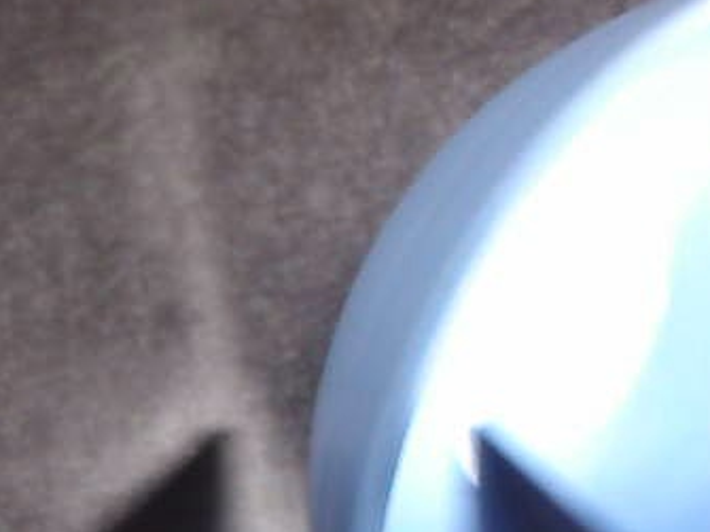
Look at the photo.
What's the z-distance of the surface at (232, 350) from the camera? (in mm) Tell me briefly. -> Its depth is about 147 millimetres.
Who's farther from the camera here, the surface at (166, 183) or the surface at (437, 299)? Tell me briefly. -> The surface at (166, 183), I'd say.
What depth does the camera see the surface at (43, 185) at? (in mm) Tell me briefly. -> Maybe 131 millimetres.
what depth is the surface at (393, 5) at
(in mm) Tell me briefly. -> That's 145 millimetres.
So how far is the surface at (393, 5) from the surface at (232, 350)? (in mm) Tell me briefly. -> It's about 58 millimetres.
